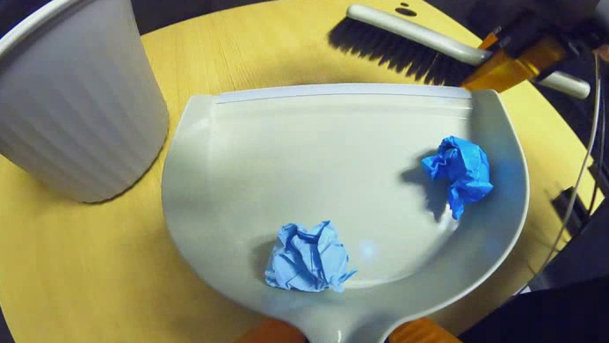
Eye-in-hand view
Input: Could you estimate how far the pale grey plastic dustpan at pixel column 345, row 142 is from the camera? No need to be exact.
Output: 6 inches.
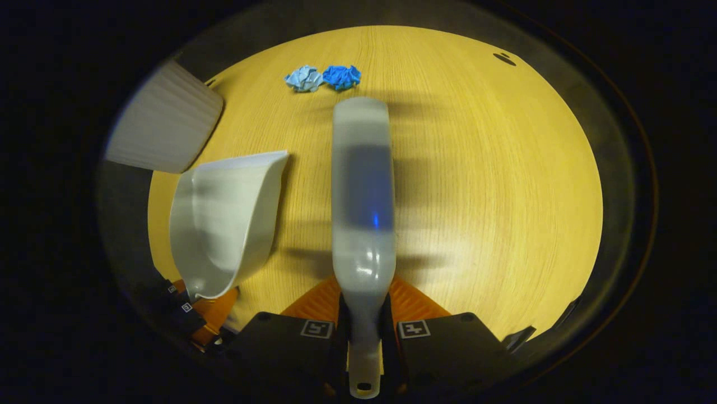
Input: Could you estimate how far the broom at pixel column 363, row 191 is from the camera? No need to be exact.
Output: 4 inches.
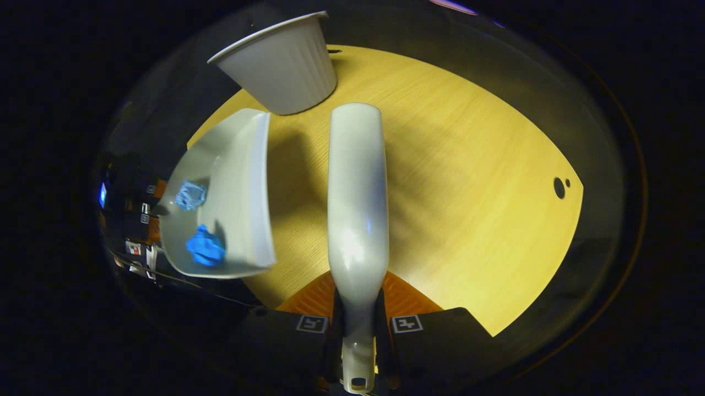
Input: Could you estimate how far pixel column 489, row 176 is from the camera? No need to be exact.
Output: 8 inches.
